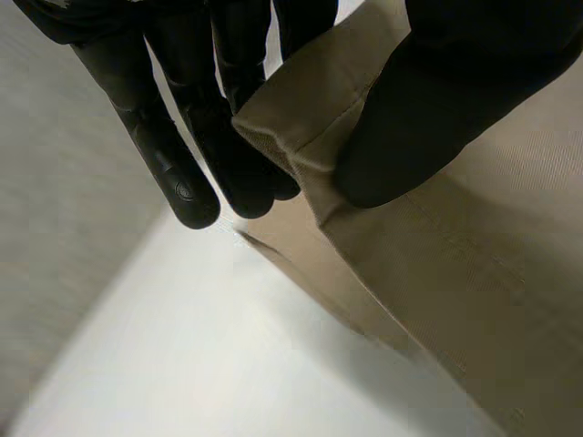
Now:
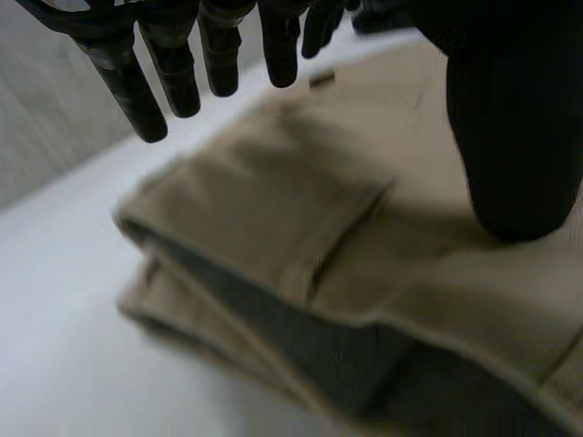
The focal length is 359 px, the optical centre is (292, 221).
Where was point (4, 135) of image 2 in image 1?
[135, 152]
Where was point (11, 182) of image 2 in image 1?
[150, 185]
